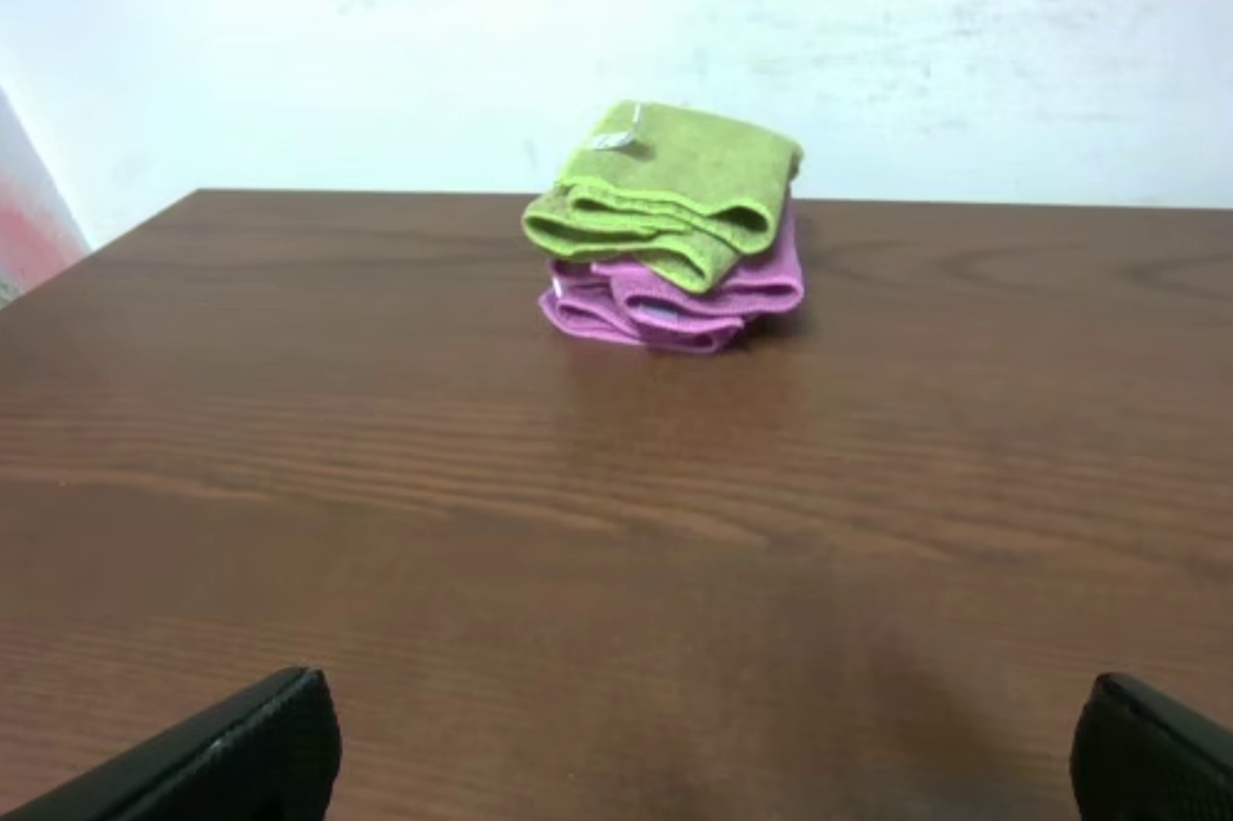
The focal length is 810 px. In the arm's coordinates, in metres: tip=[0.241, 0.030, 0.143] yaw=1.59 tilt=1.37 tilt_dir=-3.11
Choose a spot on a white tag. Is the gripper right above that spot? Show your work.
White tag: at (606, 142)
Going straight down, the gripper lands: below the image
Offset right in the image: about -0.052 m
Offset up in the image: about 0.381 m
Image right, in the arm's axes = (cos(yaw), sin(yaw)) = (cos(1.59), sin(1.59)) = (-0.019, 1.000)
Image up, in the arm's axes = (-sin(yaw), cos(yaw)) = (-1.000, -0.019)
Move = offset right * image right + offset up * image up = -0.052 * (-0.019, 1.000) + 0.381 * (-1.000, -0.019) = (-0.380, -0.059) m
Goal = tip + move = (0.241, 0.030) + (-0.380, -0.059) = (-0.139, -0.029) m
Distance to move = sqrt((-0.380)^2 + (-0.059)^2) = 0.385 m
Lined up (within 0.02 m)? 0.385 >= 0.02, so no
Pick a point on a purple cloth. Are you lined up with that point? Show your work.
Purple cloth: at (611, 303)
Going straight down, the gripper lands: below the image
Offset right in the image: about -0.051 m
Offset up in the image: about 0.326 m
Image right, in the arm's axes = (cos(yaw), sin(yaw)) = (cos(1.59), sin(1.59)) = (-0.019, 1.000)
Image up, in the arm's axes = (-sin(yaw), cos(yaw)) = (-1.000, -0.019)
Move = offset right * image right + offset up * image up = -0.051 * (-0.019, 1.000) + 0.326 * (-1.000, -0.019) = (-0.325, -0.057) m
Goal = tip + move = (0.241, 0.030) + (-0.325, -0.057) = (-0.084, -0.027) m
Distance to move = sqrt((-0.325)^2 + (-0.057)^2) = 0.330 m
Lined up (within 0.02 m)? 0.330 >= 0.02, so no
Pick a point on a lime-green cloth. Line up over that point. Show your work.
Lime-green cloth: at (668, 202)
Going straight down, the gripper lands: below the image
Offset right in the image: about -0.017 m
Offset up in the image: about 0.321 m
Image right, in the arm's axes = (cos(yaw), sin(yaw)) = (cos(1.59), sin(1.59)) = (-0.019, 1.000)
Image up, in the arm's axes = (-sin(yaw), cos(yaw)) = (-1.000, -0.019)
Move = offset right * image right + offset up * image up = -0.017 * (-0.019, 1.000) + 0.321 * (-1.000, -0.019) = (-0.321, -0.023) m
Goal = tip + move = (0.241, 0.030) + (-0.321, -0.023) = (-0.080, 0.007) m
Distance to move = sqrt((-0.321)^2 + (-0.023)^2) = 0.322 m
Lined up already (within 0.02 m)? 0.322 >= 0.02, so no
